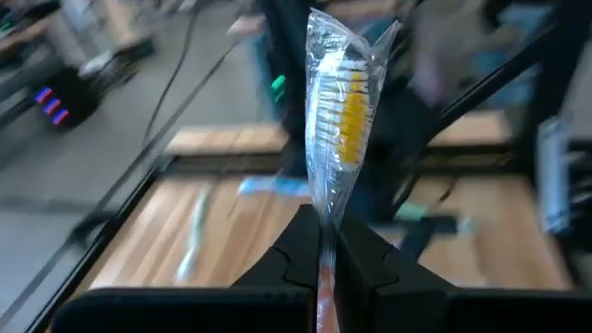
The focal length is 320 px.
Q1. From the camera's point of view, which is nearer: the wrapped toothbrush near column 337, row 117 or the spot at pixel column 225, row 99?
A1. The wrapped toothbrush near column 337, row 117.

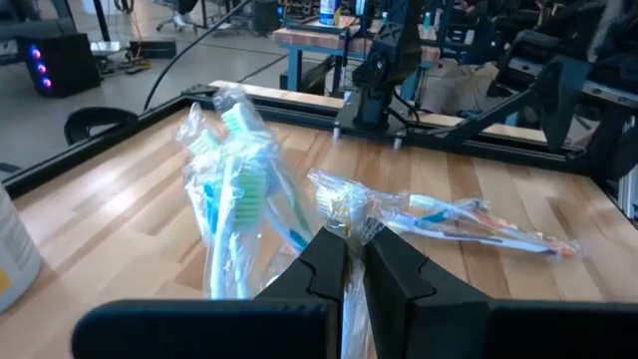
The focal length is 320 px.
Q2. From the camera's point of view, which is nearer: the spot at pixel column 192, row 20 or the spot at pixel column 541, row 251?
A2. The spot at pixel column 541, row 251.

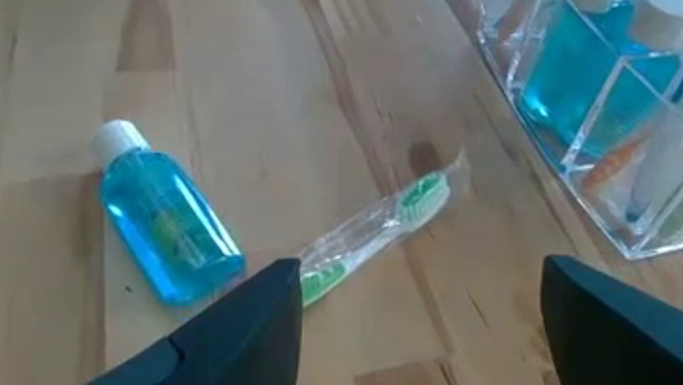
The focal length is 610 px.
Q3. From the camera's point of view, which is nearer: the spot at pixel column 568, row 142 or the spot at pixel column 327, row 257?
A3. The spot at pixel column 327, row 257.

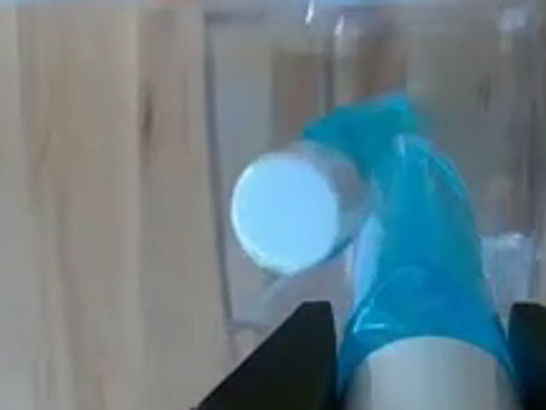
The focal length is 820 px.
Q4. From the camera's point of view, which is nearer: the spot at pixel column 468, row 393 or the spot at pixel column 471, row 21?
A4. The spot at pixel column 468, row 393.

